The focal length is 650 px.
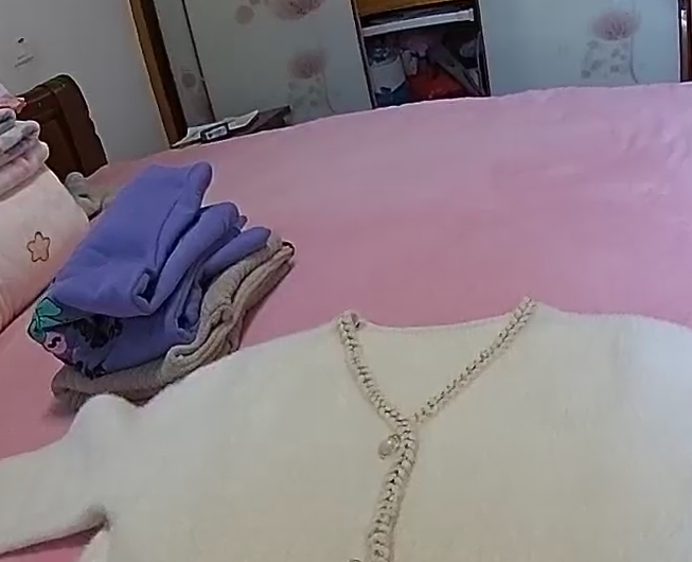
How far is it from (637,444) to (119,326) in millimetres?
613

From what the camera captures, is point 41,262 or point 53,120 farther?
point 53,120

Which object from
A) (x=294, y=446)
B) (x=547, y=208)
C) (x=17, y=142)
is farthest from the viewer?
(x=17, y=142)

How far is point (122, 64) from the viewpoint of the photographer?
252.2 cm

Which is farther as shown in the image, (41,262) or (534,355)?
(41,262)

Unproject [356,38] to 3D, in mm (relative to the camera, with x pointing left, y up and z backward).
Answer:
(12, 941, -2399)

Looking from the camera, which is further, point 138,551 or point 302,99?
point 302,99

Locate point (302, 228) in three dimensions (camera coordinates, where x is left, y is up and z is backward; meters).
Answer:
(0.073, 0.088, -1.069)

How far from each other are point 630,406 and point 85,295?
1.907ft

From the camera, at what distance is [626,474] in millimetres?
407

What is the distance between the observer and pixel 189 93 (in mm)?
2736

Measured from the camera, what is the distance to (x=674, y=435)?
1.383 ft

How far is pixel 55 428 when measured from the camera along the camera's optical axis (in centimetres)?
75.5

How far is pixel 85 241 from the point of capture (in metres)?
0.832

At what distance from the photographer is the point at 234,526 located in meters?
0.482

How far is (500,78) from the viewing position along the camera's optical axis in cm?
230.1

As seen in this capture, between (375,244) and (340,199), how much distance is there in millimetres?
256

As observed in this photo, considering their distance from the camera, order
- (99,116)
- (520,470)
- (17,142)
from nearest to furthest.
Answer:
(520,470) → (17,142) → (99,116)

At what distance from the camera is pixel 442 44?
2616mm

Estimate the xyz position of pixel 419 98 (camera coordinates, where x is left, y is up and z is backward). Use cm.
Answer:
(-26.3, 77.6, -266.1)

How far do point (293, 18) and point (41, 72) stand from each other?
0.951 meters

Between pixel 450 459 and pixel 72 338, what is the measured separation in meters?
0.519

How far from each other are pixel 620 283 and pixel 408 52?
2219mm
